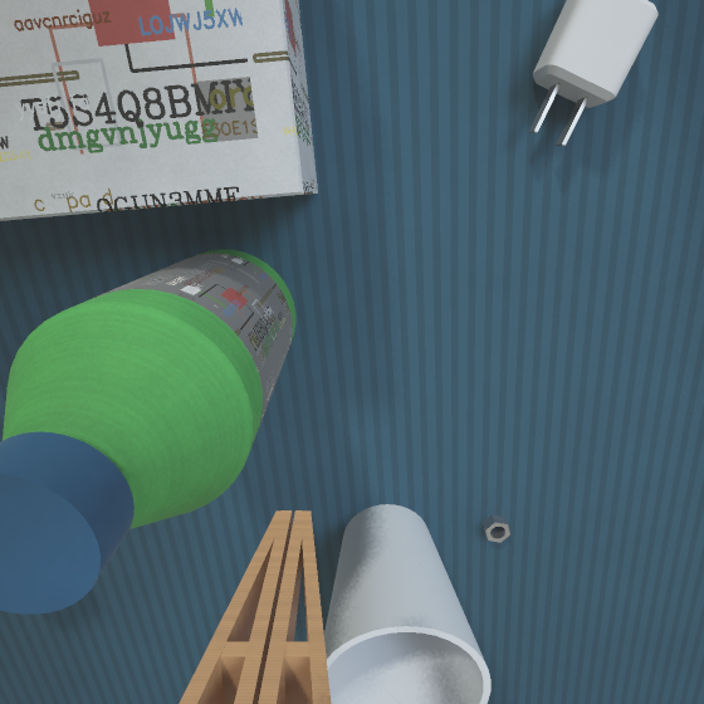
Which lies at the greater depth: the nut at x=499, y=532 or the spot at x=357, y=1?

nut at x=499, y=532

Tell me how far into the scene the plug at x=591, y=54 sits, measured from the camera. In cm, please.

16.7

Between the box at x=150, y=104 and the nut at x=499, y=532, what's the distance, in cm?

25.9

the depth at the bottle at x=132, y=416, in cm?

9.5

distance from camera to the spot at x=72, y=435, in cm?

8.8

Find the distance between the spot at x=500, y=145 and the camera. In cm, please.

19.5

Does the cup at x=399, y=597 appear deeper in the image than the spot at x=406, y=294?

No.

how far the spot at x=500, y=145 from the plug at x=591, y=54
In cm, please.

4.2

